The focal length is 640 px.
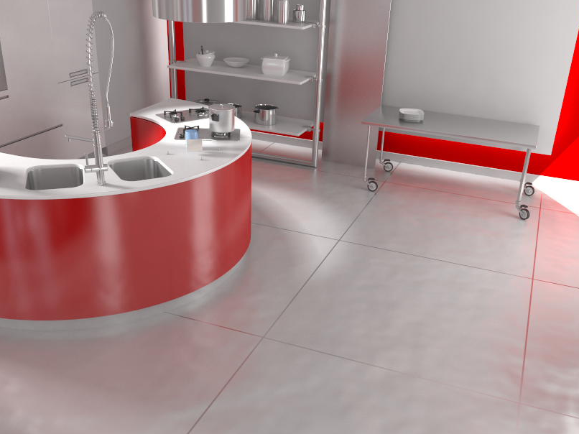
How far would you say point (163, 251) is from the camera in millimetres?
3857

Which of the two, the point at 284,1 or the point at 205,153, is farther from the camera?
the point at 284,1

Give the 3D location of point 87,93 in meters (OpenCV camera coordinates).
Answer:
(-1.99, -1.21, 6.39)

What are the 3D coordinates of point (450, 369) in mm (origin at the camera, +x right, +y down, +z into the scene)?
(920, 875, 3594)

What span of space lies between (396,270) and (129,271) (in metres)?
1.96

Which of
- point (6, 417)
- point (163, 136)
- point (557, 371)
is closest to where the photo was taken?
point (6, 417)

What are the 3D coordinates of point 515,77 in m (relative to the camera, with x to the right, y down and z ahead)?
(2.12, -1.30, 5.97)

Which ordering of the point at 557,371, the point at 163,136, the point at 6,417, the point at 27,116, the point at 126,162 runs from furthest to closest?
1. the point at 27,116
2. the point at 163,136
3. the point at 126,162
4. the point at 557,371
5. the point at 6,417

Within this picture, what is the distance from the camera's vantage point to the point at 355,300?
4264 mm

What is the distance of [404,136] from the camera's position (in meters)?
6.89

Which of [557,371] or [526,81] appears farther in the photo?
[526,81]

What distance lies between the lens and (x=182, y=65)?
6713 mm

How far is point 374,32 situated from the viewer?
20.5ft

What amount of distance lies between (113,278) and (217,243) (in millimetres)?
730

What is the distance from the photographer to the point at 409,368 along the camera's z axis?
3597 mm

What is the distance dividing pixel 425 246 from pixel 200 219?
198cm

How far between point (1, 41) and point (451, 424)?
179 inches

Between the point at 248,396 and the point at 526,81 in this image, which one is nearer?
the point at 248,396

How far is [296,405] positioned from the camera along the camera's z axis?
10.8 feet

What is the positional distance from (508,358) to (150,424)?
207 cm

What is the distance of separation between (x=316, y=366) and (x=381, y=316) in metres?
0.70

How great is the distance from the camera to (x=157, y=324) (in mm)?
3933

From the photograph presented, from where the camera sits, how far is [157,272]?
3.88 metres
